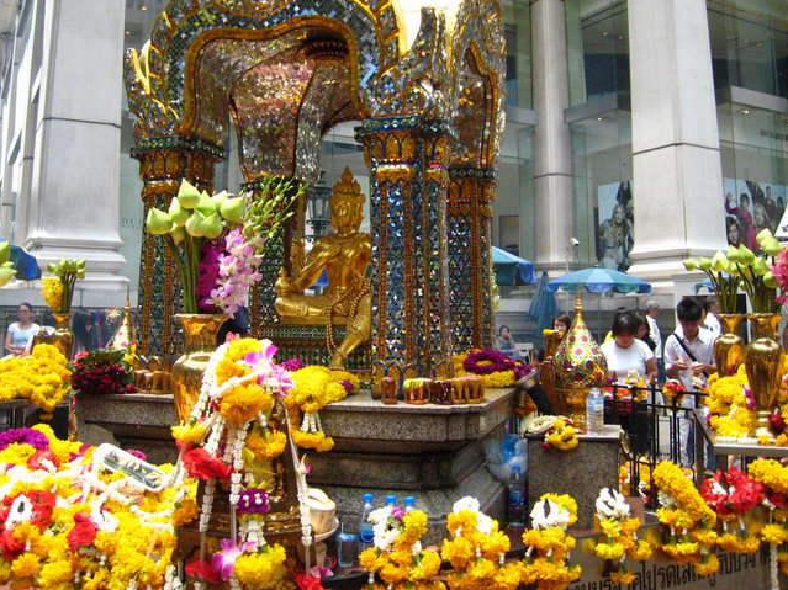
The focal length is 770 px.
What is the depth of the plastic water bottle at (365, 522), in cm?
466.0
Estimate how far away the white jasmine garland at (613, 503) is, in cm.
421.1
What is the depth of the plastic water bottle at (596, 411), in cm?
601.2
